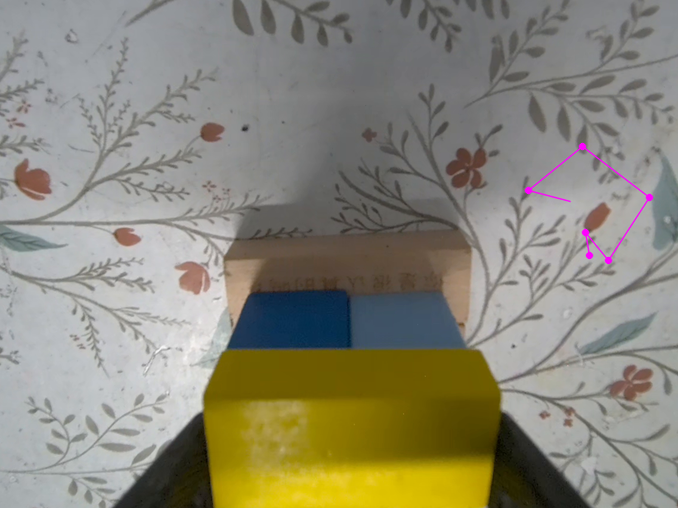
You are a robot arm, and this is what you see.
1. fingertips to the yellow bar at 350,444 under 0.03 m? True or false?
true
